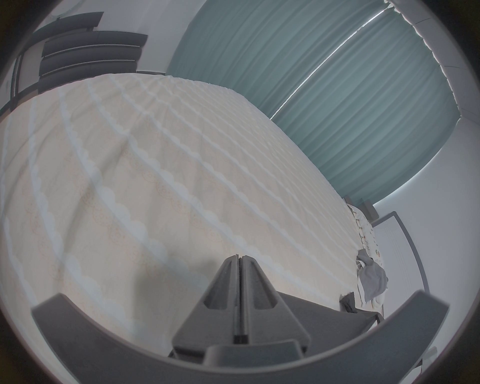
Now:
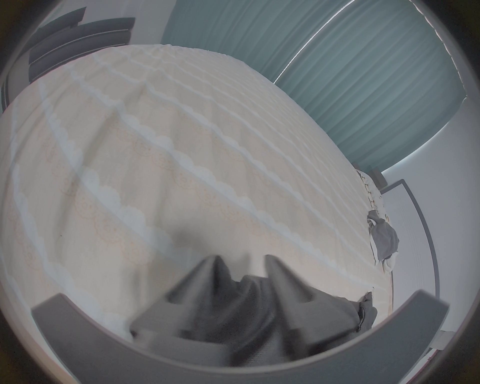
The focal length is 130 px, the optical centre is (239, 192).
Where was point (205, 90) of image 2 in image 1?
[193, 143]
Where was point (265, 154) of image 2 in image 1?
[248, 225]
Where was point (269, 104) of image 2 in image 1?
[262, 151]
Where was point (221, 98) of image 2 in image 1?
[210, 153]
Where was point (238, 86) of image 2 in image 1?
[232, 131]
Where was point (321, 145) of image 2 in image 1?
[312, 190]
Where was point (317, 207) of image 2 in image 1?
[299, 273]
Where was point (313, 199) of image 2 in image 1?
[295, 265]
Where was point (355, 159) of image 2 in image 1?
[347, 193]
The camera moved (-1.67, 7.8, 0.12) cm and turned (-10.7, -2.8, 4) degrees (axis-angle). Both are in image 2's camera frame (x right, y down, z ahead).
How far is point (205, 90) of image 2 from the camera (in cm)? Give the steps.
Match in image 1: (193, 143)
Lens distortion: too large to triangulate
Depth ≈ 22.3 cm
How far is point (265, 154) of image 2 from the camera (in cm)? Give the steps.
Match in image 1: (248, 225)
Lens distortion: small
Corrected for the turn = (248, 225) rotated by (10.7, 2.8, -4) degrees = (255, 199)
Shift in y = 199 − 154 = 45 px
Pixels from centre = 199 − 192 = 7 px
Depth = (focal length × move down − pixels from centre × move ahead) / shift = (130 × 7.8 − 7 × 0.12) / 45 = (1014 − 0.84) / 45 = 1013.16 / 45 = 22.5 cm
